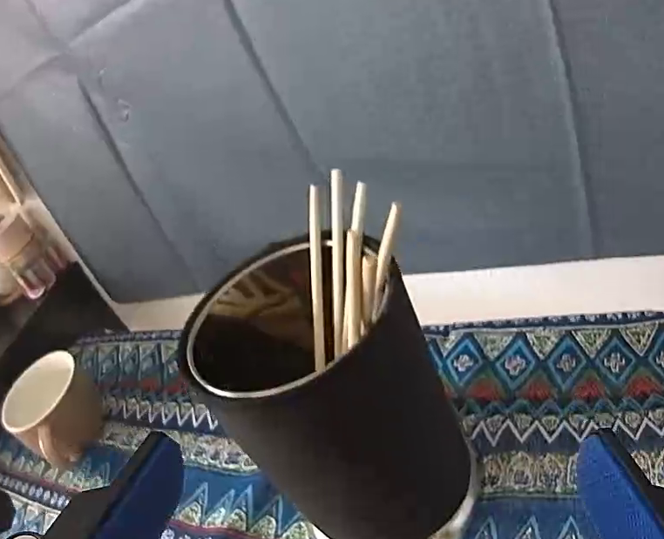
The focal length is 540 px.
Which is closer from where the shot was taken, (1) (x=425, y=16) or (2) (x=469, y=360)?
(1) (x=425, y=16)

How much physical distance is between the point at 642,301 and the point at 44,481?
1.804 feet

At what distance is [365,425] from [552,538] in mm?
142

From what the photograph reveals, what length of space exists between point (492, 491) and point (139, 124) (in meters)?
0.41

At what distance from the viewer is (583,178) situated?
1.117ft

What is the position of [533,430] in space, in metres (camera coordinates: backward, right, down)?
(-0.306, 0.125, 0.100)

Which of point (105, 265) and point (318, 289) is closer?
point (318, 289)

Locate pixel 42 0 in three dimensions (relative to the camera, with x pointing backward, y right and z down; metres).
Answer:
(-0.386, -0.264, -0.242)

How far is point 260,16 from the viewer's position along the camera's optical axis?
340mm

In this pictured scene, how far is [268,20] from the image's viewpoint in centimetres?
34.1

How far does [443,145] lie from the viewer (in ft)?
1.20

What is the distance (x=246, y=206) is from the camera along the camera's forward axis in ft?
1.55

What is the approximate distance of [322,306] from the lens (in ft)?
0.88

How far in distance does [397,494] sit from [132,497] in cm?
17.8

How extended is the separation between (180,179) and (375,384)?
339 mm

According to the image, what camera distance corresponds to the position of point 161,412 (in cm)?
45.6

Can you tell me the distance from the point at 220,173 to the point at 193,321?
23.1 cm

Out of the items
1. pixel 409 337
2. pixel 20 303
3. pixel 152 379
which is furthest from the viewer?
pixel 20 303

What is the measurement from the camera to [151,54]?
1.281 ft

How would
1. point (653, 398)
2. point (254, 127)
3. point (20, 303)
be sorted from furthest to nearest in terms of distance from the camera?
point (20, 303), point (254, 127), point (653, 398)

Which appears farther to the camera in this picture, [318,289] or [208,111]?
[208,111]

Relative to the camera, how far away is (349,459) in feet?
0.71

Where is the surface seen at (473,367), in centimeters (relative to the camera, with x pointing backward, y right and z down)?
(-36.1, 9.9, 6.8)
